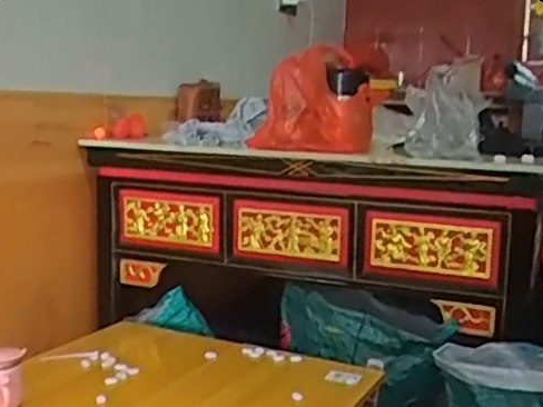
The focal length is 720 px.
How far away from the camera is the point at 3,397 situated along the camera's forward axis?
103.4 centimetres

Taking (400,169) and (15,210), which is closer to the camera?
(400,169)

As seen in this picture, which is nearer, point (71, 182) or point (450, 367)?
point (450, 367)

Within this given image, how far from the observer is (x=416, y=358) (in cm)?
127.0

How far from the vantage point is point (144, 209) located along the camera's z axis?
1500mm

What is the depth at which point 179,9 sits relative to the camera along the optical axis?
83.39 inches

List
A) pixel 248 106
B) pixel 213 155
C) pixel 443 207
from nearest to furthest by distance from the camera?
pixel 443 207
pixel 213 155
pixel 248 106

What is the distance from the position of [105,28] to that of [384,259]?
1208 mm

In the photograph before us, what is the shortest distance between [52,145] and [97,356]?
0.437m

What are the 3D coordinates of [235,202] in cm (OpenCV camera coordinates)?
(-7.1, -0.1, 141.0)

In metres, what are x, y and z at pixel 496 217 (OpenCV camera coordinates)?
(0.378, 0.023, 1.210)

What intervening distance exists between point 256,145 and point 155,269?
1.157 ft

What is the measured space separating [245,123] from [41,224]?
1.521 ft

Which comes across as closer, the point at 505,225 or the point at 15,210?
the point at 505,225

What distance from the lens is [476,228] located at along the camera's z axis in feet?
4.077

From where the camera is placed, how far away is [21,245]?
1392mm

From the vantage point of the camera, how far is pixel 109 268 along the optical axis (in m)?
1.548

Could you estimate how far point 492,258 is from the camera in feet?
4.122

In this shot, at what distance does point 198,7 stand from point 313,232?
3.304 ft

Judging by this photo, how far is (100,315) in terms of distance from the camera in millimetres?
1568

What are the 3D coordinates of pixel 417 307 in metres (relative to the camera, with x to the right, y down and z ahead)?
(0.269, 0.192, 1.328)

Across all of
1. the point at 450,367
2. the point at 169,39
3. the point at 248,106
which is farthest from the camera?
the point at 169,39

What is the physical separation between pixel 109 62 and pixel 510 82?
116.7cm
